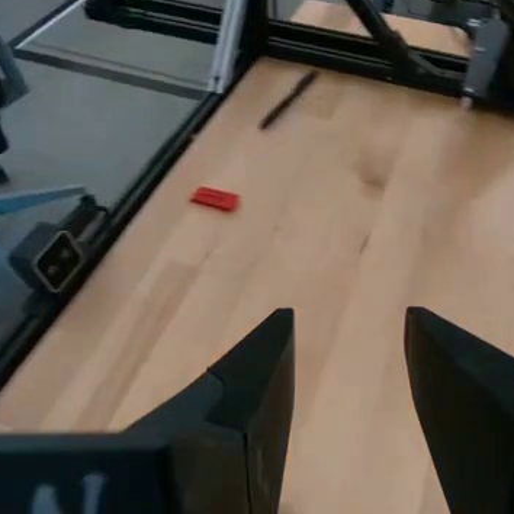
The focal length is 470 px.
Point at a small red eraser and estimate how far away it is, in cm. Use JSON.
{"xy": [215, 199], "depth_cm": 49.8}
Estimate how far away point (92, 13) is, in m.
0.727
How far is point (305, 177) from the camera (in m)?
0.530
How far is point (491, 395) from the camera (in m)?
0.071
